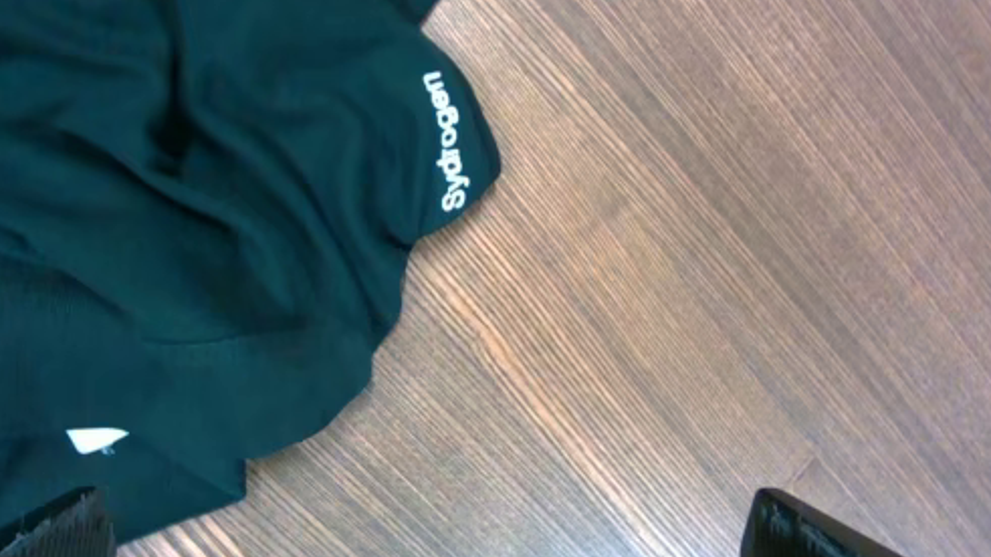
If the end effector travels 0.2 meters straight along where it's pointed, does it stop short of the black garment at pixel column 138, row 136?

No.

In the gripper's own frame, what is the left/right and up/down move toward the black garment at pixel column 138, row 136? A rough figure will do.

You'd move 4 inches left and 1 inch up.

